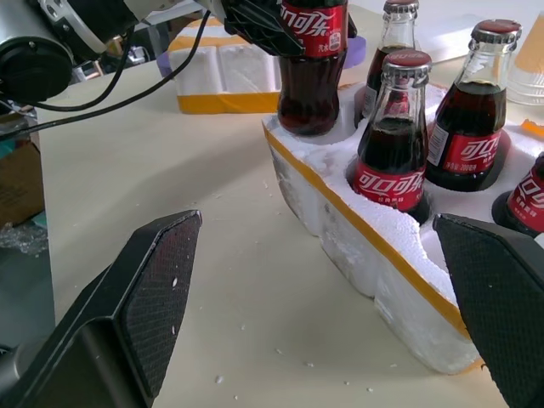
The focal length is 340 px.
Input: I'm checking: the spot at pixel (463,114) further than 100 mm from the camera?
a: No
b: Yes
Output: b: Yes
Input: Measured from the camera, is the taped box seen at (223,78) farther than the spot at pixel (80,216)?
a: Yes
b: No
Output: a: Yes
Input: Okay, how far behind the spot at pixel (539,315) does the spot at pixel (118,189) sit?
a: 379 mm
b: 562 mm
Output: a: 379 mm
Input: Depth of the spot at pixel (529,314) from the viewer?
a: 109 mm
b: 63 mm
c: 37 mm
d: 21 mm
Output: b: 63 mm
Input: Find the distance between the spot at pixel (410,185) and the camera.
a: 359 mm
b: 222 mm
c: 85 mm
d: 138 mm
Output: b: 222 mm
